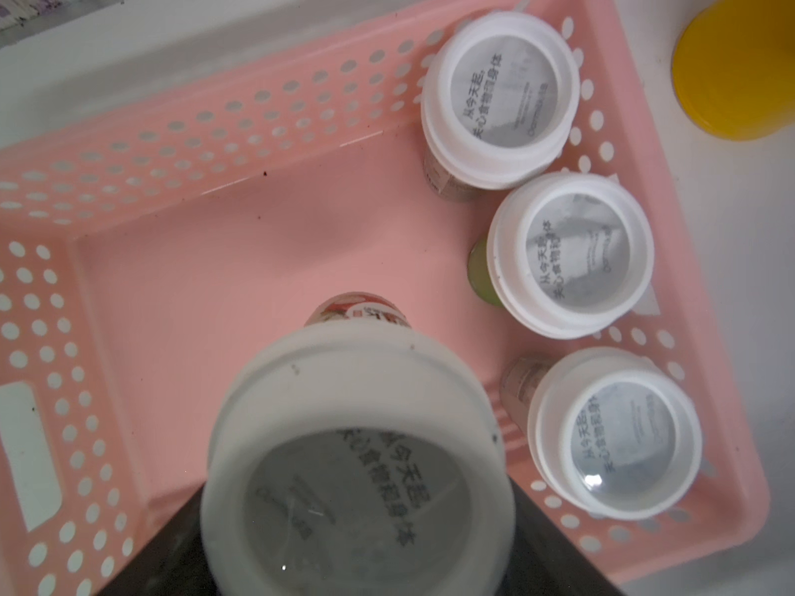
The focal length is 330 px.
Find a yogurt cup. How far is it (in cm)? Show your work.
Position in the image: (501, 88)
Edges: (421, 110), (578, 100)
Size in pixels = sqrt((578 - 421)^2 + (110 - 100)^2) = 157 px
Real size ≈ 6.8 cm
Distance from the camera = focal length * real size / size in pixels = 330 * 6.8 / 157 = 14.3 cm
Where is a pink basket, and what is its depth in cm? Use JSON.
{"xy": [90, 282], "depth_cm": 22.9}
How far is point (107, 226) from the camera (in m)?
0.228
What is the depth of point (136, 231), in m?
0.229
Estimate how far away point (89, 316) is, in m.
0.226
